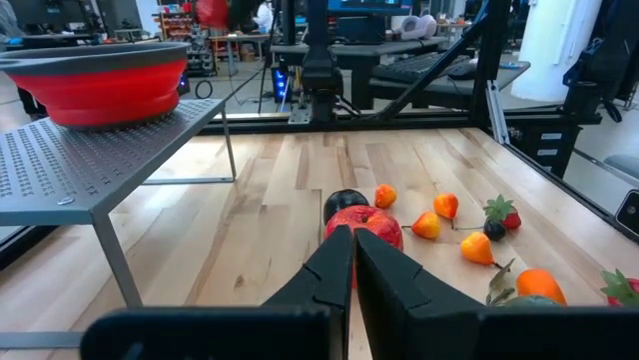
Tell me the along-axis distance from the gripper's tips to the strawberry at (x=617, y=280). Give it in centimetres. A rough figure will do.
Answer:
Something like 16 centimetres.
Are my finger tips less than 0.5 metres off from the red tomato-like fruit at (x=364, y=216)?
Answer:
yes
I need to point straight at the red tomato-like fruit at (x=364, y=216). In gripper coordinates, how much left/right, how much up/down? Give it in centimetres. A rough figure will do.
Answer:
It's 3 centimetres right and 9 centimetres down.
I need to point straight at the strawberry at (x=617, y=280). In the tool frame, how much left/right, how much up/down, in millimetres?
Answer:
It's 275 millimetres right and 138 millimetres down in the gripper's frame.
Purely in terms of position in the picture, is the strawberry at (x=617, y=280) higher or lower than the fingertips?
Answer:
In the picture, the strawberry at (x=617, y=280) appears lower than the fingertips.
